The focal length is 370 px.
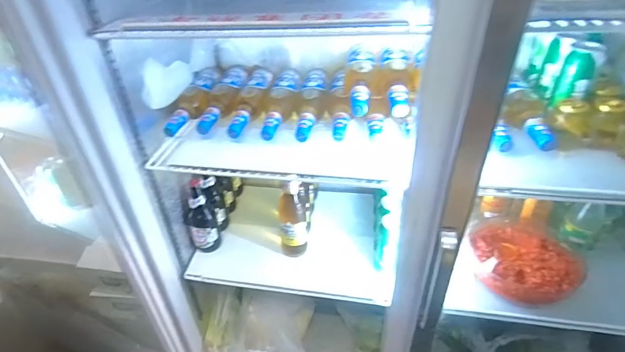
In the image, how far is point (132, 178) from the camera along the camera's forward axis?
713 millimetres

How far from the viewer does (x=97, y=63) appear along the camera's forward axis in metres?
0.591

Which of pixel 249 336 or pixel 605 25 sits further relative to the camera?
pixel 249 336

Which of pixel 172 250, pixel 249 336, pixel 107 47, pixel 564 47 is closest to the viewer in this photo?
pixel 107 47

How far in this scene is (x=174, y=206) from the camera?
87.4cm

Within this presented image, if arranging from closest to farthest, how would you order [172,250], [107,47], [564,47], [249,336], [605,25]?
[605,25], [107,47], [564,47], [172,250], [249,336]

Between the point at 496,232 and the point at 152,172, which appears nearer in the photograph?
the point at 152,172

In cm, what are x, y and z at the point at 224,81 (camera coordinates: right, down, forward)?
(-22.3, -23.6, 89.0)

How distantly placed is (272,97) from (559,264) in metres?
0.735

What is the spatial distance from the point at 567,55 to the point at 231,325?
1.075 m

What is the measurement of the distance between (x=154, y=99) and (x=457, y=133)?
60.1 centimetres

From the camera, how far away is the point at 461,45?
43.3 centimetres

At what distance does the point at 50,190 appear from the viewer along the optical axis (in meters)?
1.123

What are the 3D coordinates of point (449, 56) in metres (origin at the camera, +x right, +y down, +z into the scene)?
(0.163, -0.145, 0.450)

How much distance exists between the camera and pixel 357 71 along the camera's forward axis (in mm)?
756

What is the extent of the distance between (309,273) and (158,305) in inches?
14.81

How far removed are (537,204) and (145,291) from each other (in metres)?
0.935

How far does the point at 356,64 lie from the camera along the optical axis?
2.601 feet

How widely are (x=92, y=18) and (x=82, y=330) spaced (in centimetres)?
132.3

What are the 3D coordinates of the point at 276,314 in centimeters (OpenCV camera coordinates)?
(-11.1, 40.8, 108.5)

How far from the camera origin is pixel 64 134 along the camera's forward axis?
1.844ft

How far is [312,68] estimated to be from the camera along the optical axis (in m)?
0.943

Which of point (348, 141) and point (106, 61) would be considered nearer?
point (106, 61)
